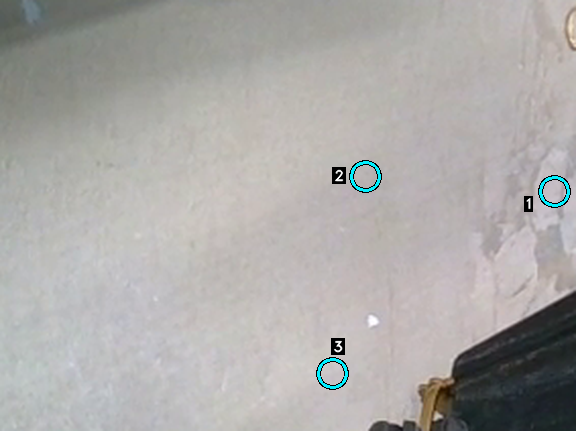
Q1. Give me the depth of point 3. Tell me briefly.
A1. The scene depth at point 3 is 336 mm.

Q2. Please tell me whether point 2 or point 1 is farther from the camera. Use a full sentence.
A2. Of point 2 and point 1, the one with the larger depth is point 1.

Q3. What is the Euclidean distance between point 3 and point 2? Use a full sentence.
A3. Measured point to point, point 3 and point 2 are 77 mm apart.

